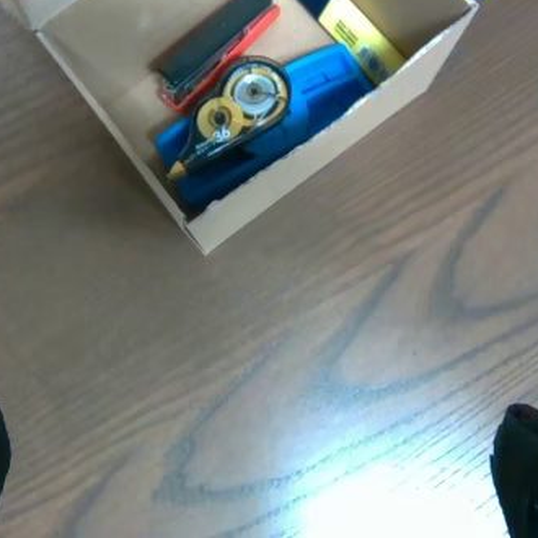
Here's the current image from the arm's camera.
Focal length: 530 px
The yellow highlighter lies at roughly thirty-six centimetres from the camera.
The separation between the fingertips and the cardboard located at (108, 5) measures twenty-eight centimetres.
Seen from the wrist camera, the yellow highlighter is offset from the fingertips by six centimetres right.
